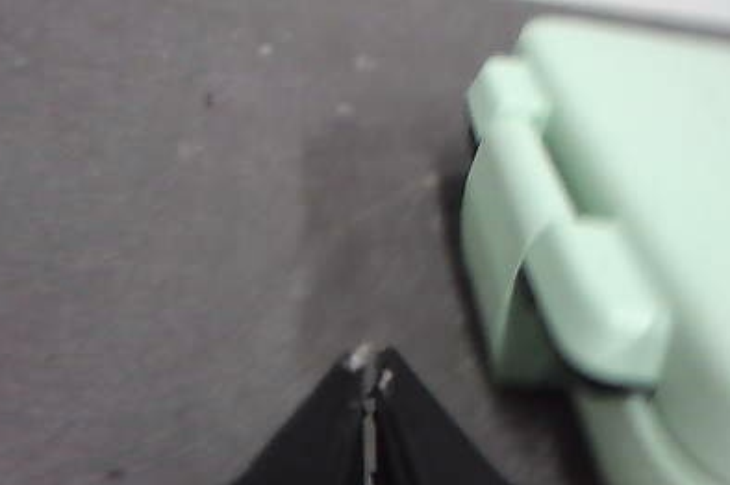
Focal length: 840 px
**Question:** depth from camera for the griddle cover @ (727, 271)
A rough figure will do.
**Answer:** About 240 millimeters.

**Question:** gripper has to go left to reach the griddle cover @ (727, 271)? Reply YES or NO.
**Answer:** NO.

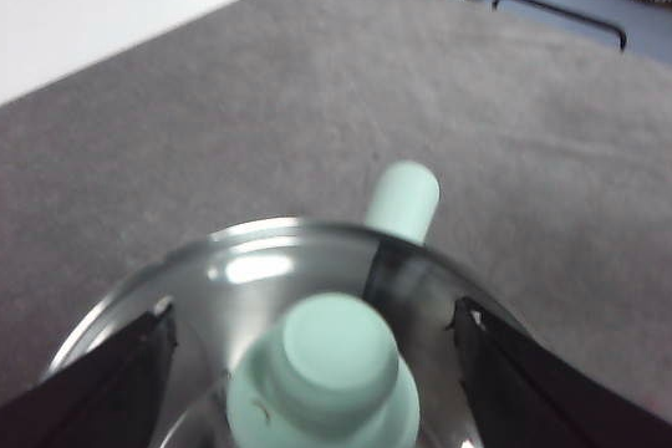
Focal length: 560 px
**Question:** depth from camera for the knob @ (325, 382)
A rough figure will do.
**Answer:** About 130 millimeters.

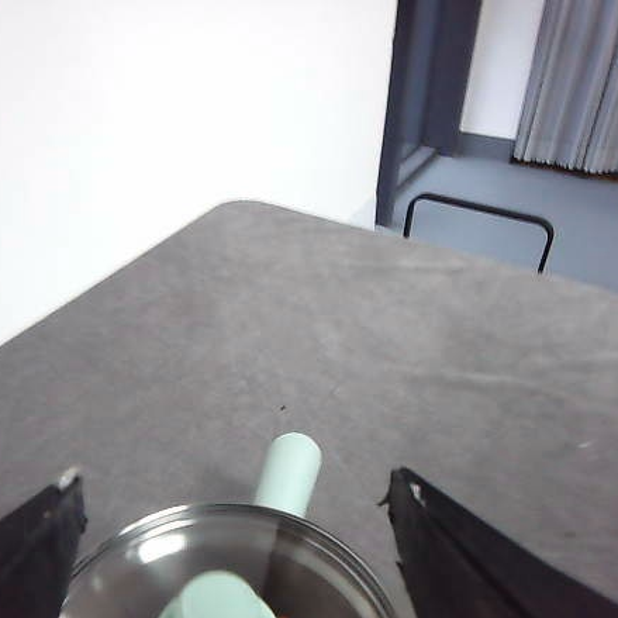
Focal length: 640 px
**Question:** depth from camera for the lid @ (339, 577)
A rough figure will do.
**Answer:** About 279 millimeters.

